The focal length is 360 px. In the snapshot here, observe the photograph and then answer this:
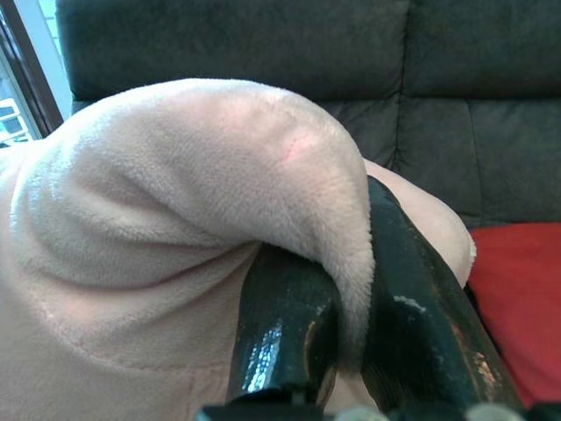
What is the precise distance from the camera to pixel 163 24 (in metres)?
0.598

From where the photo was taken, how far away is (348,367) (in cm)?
6.4

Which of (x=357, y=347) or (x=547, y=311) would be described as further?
(x=547, y=311)

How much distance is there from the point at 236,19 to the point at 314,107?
575mm

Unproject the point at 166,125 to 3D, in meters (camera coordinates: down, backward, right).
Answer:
(-0.014, -0.065, -0.021)

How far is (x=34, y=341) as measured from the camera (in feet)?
0.283

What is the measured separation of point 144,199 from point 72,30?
763 millimetres

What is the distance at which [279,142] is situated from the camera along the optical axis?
61 mm

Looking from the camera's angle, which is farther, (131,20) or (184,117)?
(131,20)

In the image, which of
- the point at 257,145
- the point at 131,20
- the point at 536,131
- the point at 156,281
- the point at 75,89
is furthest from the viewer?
the point at 75,89

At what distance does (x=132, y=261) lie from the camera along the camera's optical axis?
76 millimetres

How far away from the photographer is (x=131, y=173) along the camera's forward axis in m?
0.066

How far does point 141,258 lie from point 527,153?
0.605 m

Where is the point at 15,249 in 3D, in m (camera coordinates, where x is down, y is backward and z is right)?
(0.012, -0.085, -0.064)

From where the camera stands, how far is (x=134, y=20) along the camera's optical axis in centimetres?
61.0

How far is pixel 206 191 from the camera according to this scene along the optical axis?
0.205ft

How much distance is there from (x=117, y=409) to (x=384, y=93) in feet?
1.938

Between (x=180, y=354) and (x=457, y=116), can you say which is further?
(x=457, y=116)

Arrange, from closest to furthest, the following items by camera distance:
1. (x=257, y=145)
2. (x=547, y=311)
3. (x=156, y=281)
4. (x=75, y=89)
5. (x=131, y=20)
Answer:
(x=257, y=145) < (x=156, y=281) < (x=547, y=311) < (x=131, y=20) < (x=75, y=89)

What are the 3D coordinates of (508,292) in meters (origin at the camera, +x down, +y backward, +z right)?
(0.115, -0.443, 0.291)

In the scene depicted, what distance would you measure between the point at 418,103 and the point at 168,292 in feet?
1.919

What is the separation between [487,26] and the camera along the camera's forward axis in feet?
1.624

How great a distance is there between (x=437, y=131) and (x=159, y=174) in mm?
581
